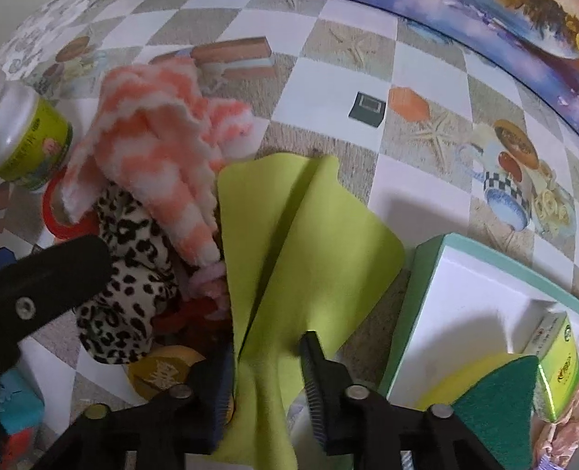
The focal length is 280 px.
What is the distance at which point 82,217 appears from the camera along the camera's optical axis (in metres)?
0.128

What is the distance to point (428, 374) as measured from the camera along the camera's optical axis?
0.415 ft

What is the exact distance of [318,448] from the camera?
11.9 centimetres

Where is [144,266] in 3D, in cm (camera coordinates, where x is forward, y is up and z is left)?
(9.9, -1.1, 5.6)

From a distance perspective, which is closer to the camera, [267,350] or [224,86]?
[267,350]

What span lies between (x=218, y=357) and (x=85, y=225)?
0.111m

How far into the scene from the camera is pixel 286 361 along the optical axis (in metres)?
0.114

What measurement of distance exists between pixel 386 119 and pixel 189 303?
156mm

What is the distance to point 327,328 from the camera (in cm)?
13.0

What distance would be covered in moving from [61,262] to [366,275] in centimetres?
13.0

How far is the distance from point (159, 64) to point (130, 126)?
0.144ft

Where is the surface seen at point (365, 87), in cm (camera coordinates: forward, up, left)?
(16.9, 10.1, -5.3)

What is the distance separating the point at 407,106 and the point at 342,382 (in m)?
0.172

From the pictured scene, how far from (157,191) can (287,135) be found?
0.290 feet

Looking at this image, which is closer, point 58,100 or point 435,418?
point 435,418

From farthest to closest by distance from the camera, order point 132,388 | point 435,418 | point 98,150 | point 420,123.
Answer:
point 420,123
point 132,388
point 98,150
point 435,418

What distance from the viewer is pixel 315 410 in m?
0.078

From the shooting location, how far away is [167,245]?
0.341ft

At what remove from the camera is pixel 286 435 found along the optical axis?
0.099 metres

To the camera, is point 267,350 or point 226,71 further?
point 226,71

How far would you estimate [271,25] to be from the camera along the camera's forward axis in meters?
0.185

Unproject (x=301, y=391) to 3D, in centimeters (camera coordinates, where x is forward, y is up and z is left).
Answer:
(12.7, -7.8, -0.7)

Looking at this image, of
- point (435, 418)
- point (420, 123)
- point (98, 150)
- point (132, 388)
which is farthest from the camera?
point (420, 123)
